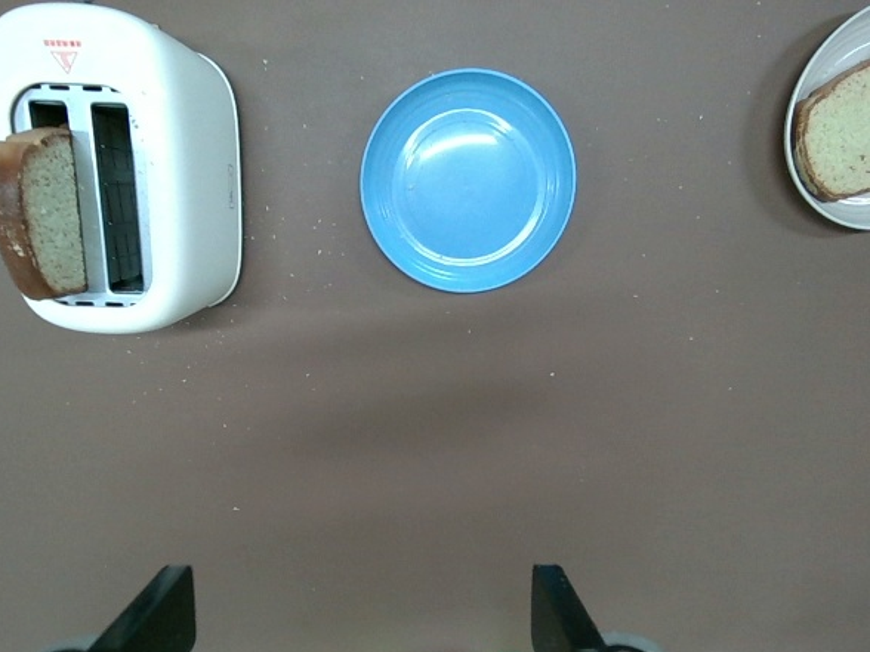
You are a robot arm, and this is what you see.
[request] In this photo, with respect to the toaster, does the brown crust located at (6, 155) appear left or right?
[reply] left
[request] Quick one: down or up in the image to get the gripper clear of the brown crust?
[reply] down
